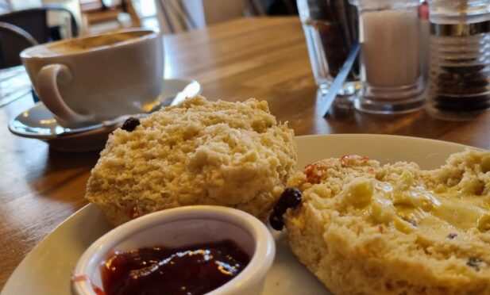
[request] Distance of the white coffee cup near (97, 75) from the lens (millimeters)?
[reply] ~570 millimeters.
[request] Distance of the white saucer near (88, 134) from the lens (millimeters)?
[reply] ~540 millimeters.
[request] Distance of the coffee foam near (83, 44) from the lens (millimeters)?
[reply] ~640 millimeters.
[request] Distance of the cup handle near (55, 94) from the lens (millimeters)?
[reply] ~551 millimeters.
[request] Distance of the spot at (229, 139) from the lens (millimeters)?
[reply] ~435 millimeters.
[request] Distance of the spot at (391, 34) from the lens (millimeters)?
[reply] ~578 millimeters.
